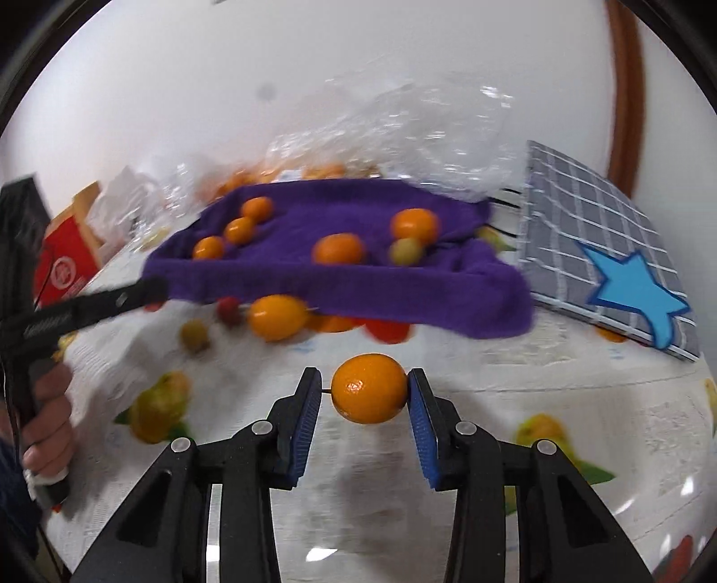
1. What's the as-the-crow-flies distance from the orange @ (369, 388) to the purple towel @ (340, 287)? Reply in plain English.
Just about 10.8 centimeters.
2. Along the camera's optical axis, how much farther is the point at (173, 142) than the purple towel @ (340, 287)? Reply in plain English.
It's 29.1 centimeters deeper.
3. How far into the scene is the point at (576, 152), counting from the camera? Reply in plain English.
The depth is 37.2 centimeters.
